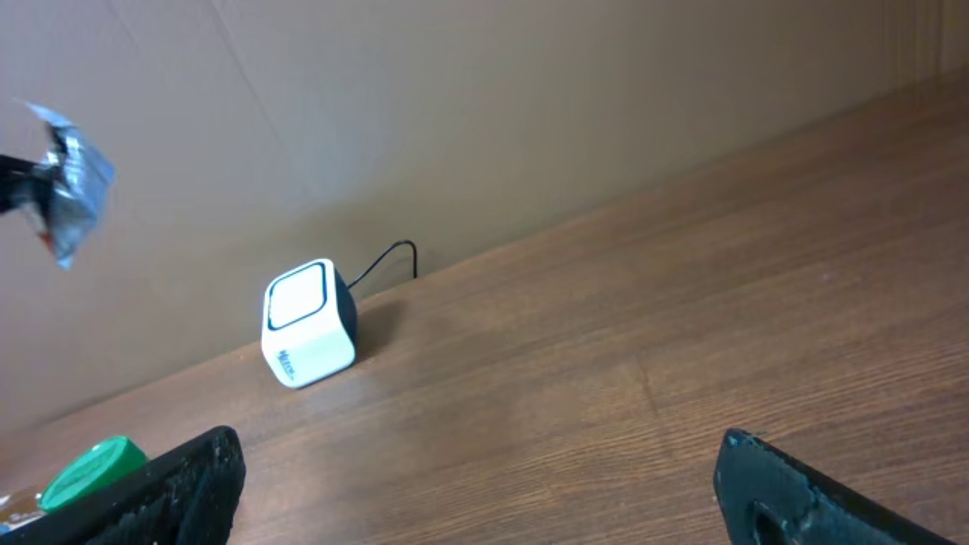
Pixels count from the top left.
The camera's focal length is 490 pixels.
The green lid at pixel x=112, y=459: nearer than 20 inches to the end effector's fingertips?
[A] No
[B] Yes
[B] Yes
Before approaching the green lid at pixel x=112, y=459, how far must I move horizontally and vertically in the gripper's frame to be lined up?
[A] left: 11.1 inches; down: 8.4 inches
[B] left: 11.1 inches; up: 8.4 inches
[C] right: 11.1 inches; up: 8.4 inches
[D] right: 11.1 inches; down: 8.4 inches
[A] left: 11.1 inches; down: 8.4 inches
